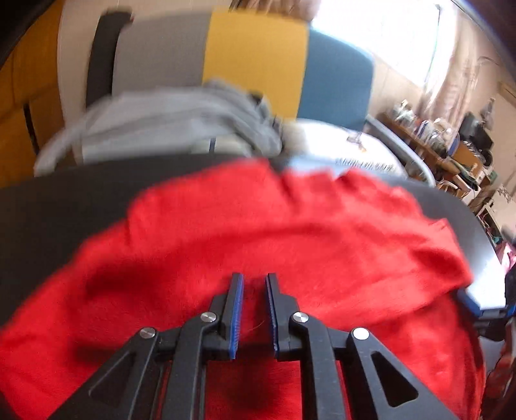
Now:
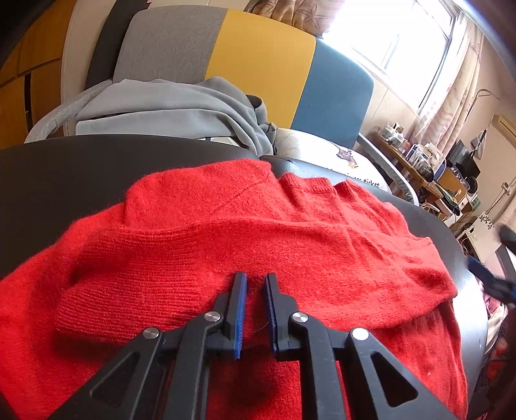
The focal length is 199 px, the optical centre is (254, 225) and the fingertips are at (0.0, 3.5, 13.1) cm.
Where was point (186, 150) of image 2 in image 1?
[184, 163]
